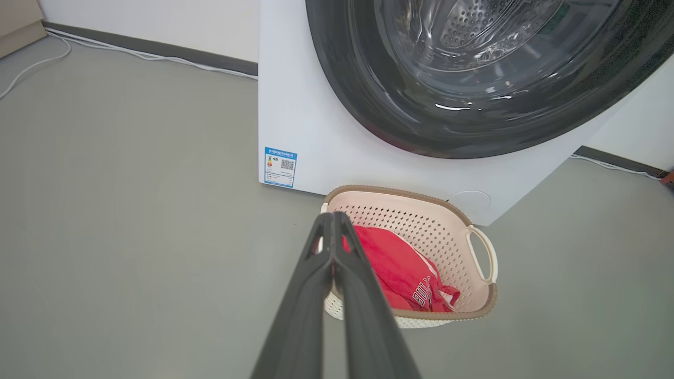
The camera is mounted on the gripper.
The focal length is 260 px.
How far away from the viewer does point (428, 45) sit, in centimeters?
It's roughly 42.6 centimeters from the lens.
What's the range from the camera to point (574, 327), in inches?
I'd say 24.1 inches.
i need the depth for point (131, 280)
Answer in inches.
18.9 inches or so.
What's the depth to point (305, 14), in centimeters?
Its depth is about 38.6 centimeters.
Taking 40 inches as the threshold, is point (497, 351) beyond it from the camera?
No.
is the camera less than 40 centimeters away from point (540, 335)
No.
